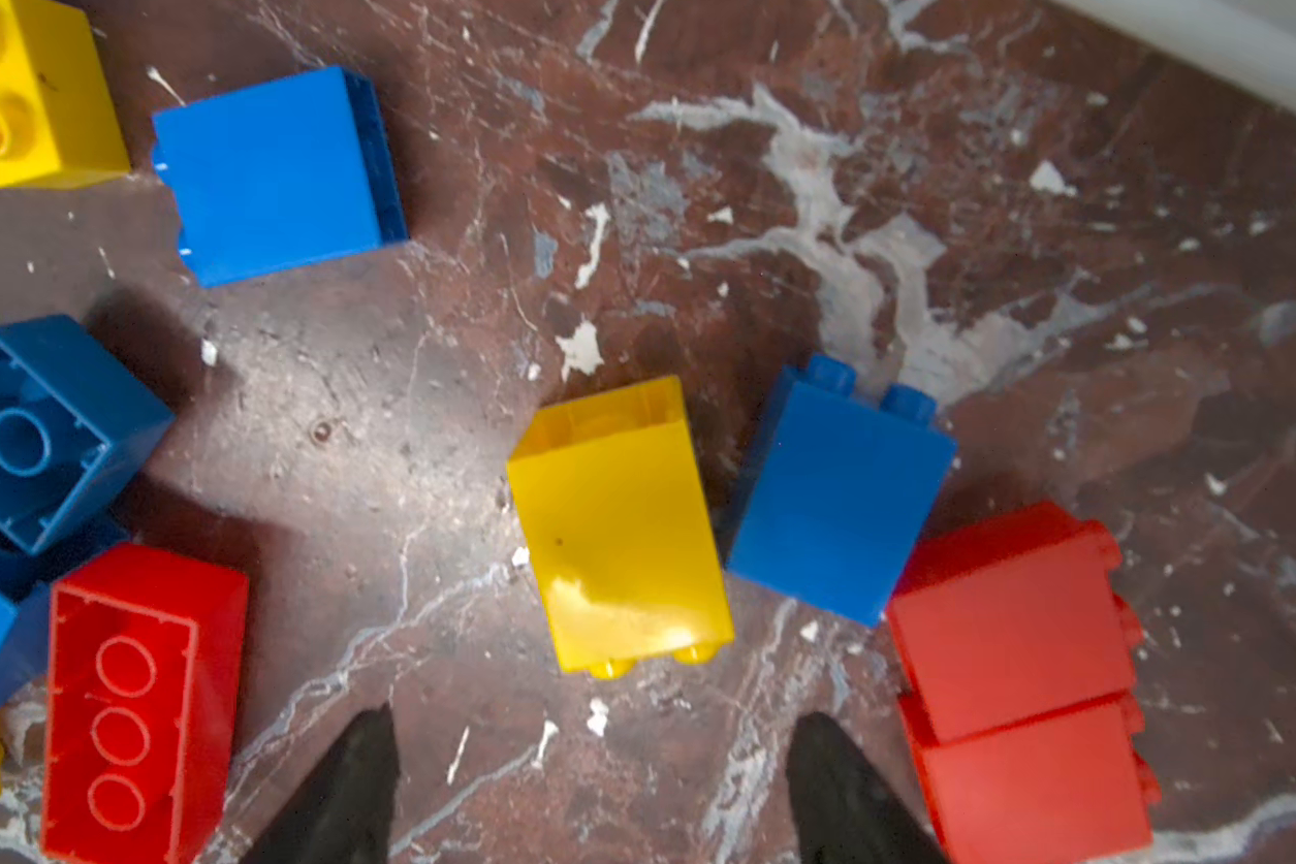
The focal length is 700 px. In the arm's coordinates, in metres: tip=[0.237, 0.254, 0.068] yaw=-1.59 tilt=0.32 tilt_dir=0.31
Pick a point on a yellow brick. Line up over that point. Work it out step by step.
Yellow brick: at (604, 466)
Spot straight below the gripper: (608, 621)
Error right in the picture ≈ -0.001 m
Error up in the picture ≈ 0.027 m
Picture right, in the arm's axes = (cos(yaw), sin(yaw)) = (cos(-1.59), sin(-1.59)) = (-0.019, -1.000)
Picture up, in the arm's axes = (-sin(yaw), cos(yaw)) = (1.000, -0.019)
Move = error right · picture right + error up · picture up = -0.001 · (-0.019, -1.000) + 0.027 · (1.000, -0.019) = (0.027, 0.000) m
New position = tip + move = (0.237, 0.254) + (0.027, 0.000) = (0.264, 0.254) m
Length of the move = √(0.027² + 0.000²) = 0.027 m
Lined up already (within 0.02 m)? 0.027 ≥ 0.02, so no
